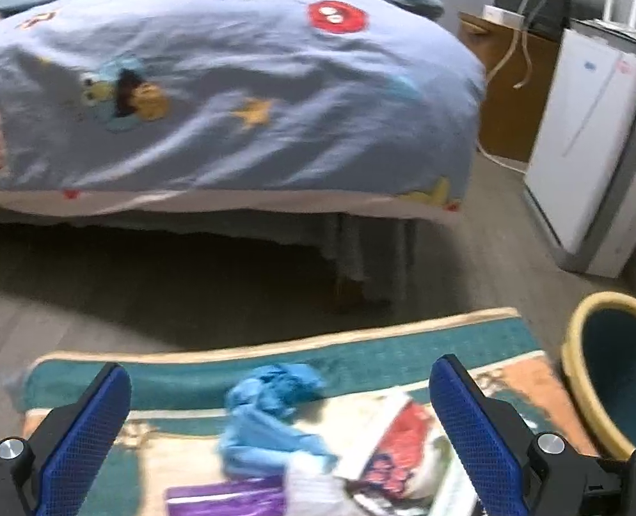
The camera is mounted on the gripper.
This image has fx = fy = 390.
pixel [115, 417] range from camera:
9 cm
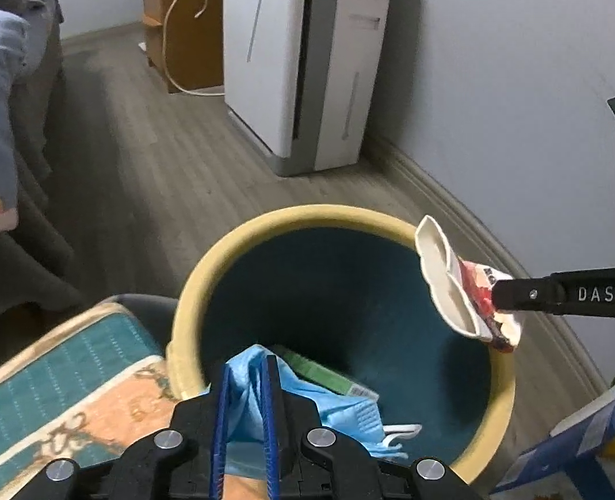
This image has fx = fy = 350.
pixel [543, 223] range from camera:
56 cm
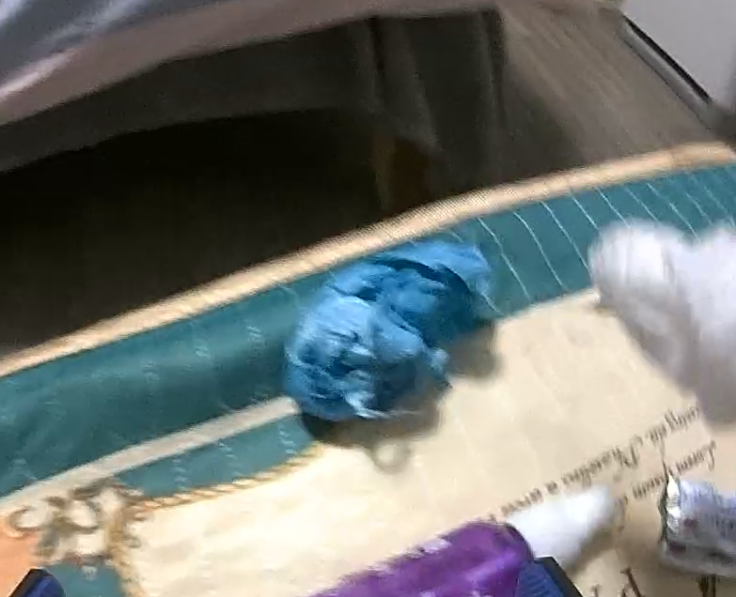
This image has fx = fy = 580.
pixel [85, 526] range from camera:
16 cm
